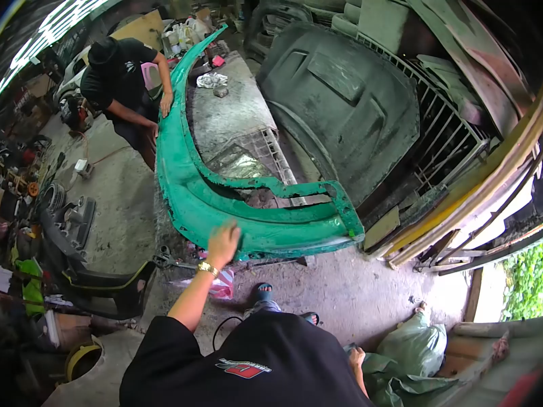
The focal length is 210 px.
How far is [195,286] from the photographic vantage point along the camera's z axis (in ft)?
1.45

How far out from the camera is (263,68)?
196.5 cm

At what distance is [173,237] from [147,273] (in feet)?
2.94

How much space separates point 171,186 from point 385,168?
3.925ft

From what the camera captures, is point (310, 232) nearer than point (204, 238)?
Yes

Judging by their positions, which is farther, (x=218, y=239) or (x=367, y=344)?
(x=367, y=344)

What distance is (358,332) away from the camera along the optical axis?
1.19 meters

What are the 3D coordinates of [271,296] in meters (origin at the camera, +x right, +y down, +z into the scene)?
(0.002, 0.655, 1.357)

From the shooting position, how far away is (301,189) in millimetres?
515

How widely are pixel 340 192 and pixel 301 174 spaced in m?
1.41

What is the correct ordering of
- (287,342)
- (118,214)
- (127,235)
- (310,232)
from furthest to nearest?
(118,214) > (127,235) > (310,232) > (287,342)

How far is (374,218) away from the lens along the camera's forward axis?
54.47 inches

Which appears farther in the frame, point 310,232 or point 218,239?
point 218,239

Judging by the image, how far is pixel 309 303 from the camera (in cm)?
133.4

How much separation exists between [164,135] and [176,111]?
19.2 cm

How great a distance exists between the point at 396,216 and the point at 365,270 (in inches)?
18.64

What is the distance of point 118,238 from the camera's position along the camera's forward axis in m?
1.67

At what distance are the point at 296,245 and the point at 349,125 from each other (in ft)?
3.95

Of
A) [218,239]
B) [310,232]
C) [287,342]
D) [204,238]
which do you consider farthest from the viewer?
[204,238]

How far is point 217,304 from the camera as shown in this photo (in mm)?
1379

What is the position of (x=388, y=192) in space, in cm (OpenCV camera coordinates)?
(82.4, -8.2, 129.6)

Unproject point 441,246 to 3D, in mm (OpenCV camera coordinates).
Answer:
(1246, 304, 1121)

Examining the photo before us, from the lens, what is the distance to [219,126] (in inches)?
40.53
